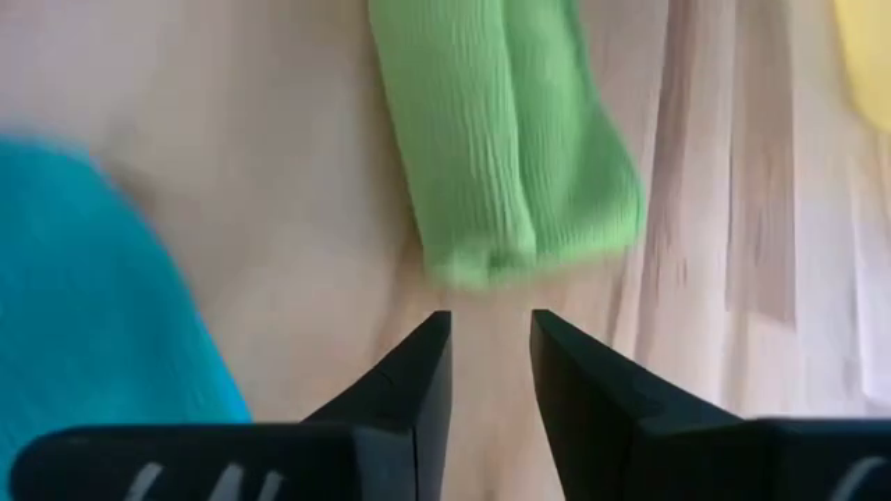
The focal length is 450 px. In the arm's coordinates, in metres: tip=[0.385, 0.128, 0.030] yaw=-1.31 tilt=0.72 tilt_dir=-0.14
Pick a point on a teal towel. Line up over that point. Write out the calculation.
Teal towel: pixel (109, 356)
Spot straight below the gripper: (442, 343)
Offset right in the image ~ -0.088 m
Offset up in the image ~ -0.007 m
Image right, in the arm's axes = (cos(yaw), sin(yaw)) = (cos(-1.31), sin(-1.31)) = (0.258, -0.966)
Image up, in the arm's axes = (-sin(yaw), cos(yaw)) = (0.966, 0.258)
Move = offset right * image right + offset up * image up = -0.088 * (0.258, -0.966) + (-0.007) * (0.966, 0.258) = (-0.029, 0.083) m
Target = tip + move = (0.385, 0.128) + (-0.029, 0.083) = (0.356, 0.211) m
Length of the move = sqrt((-0.029)**2 + 0.083**2) = 0.088 m
Lined up to begin with (within 0.02 m)? 0.088 >= 0.02, so no
